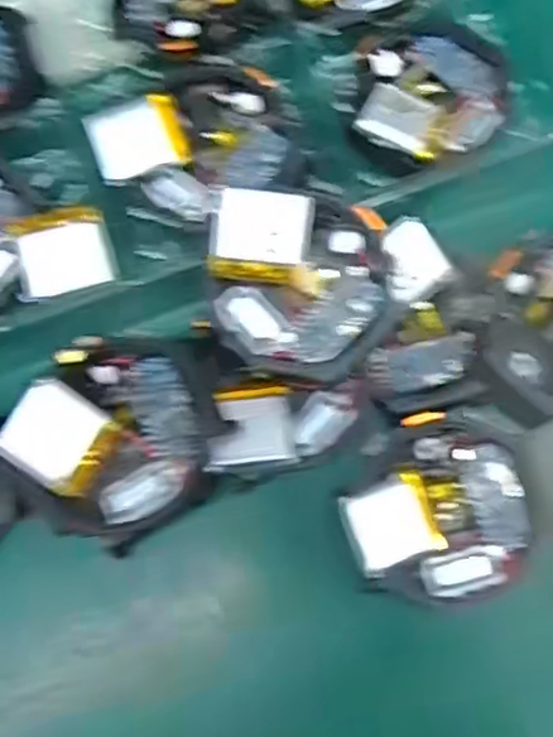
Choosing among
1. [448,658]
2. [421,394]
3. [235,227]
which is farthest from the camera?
[448,658]

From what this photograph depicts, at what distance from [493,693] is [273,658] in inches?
3.41

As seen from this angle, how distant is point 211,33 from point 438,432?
0.440 ft

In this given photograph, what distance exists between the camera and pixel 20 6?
24.8 centimetres

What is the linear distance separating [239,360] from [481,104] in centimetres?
10.9

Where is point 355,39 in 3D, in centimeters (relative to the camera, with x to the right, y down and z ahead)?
(2.4, -10.1, 23.8)

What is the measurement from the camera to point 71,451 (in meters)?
0.206

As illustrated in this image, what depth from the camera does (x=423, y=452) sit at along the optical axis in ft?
0.728

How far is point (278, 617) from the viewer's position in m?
0.305

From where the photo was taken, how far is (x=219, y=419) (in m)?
0.209

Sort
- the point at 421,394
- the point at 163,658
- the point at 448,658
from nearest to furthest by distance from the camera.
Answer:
the point at 421,394, the point at 163,658, the point at 448,658

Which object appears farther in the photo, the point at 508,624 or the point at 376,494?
the point at 508,624

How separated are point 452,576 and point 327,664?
4.32 inches

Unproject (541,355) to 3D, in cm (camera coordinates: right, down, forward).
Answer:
(7.5, -0.4, 22.5)

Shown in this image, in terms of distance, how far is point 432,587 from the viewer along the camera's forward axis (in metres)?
0.216

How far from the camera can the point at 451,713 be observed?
31.4 centimetres

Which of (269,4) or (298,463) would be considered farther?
(269,4)

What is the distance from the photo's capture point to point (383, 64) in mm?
238

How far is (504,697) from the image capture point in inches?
12.45

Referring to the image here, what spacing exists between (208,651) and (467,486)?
0.118 metres

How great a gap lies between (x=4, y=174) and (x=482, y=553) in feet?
0.552

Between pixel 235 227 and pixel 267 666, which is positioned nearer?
pixel 235 227

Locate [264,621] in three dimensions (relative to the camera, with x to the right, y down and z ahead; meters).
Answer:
(-0.004, 0.089, 0.302)
